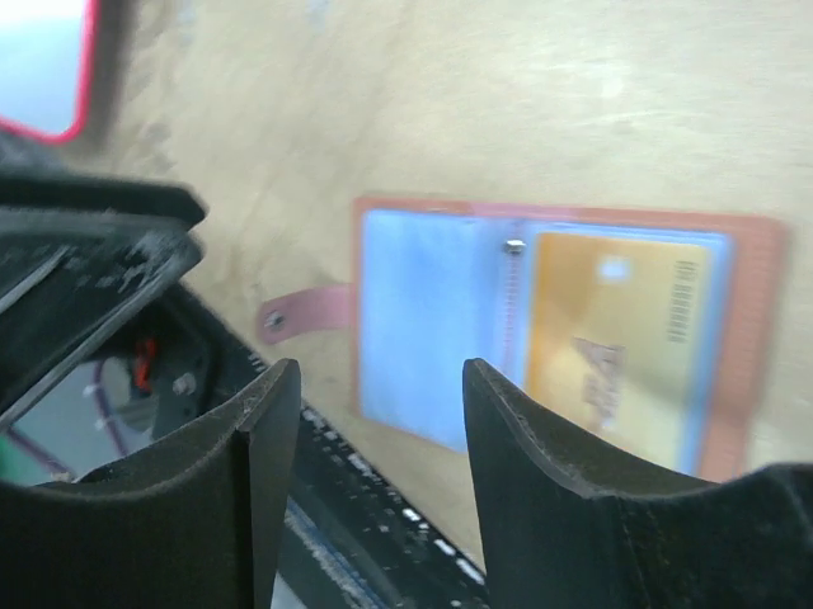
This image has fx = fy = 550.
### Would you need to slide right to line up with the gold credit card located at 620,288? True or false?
true

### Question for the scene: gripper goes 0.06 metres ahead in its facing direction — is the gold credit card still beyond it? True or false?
false

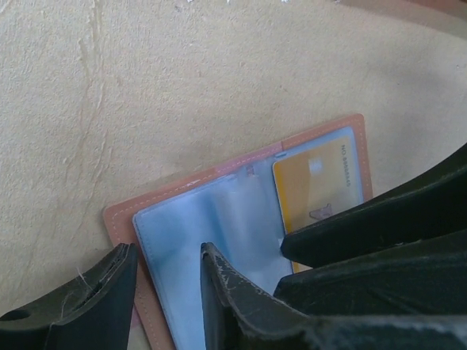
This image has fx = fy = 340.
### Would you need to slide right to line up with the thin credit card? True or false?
true

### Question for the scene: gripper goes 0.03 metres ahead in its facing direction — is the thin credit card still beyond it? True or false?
true

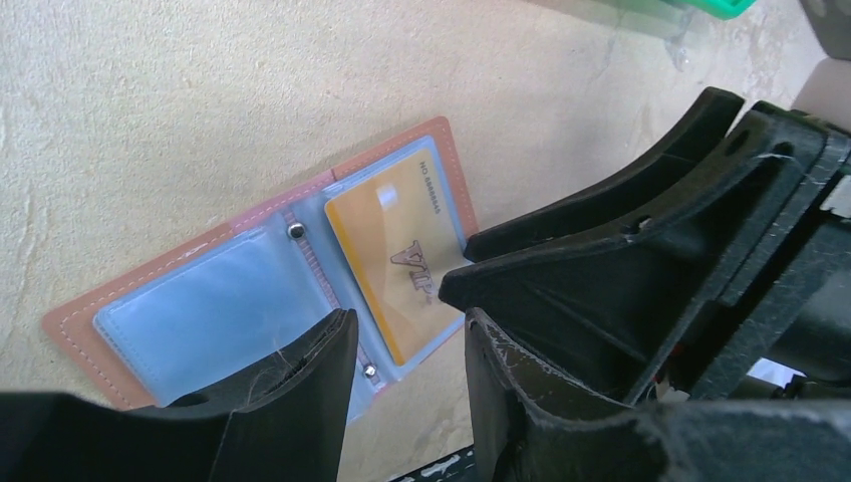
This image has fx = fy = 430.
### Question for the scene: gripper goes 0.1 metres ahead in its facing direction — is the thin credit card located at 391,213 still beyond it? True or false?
false

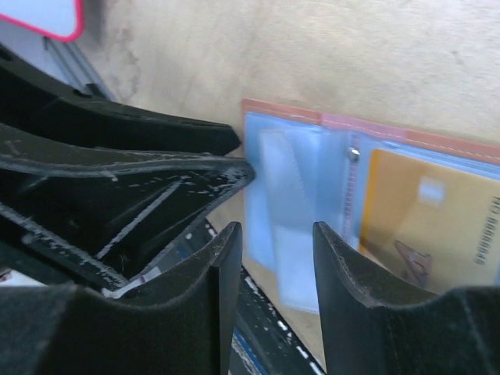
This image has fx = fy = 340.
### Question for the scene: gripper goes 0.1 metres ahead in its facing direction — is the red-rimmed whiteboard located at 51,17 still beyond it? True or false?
true

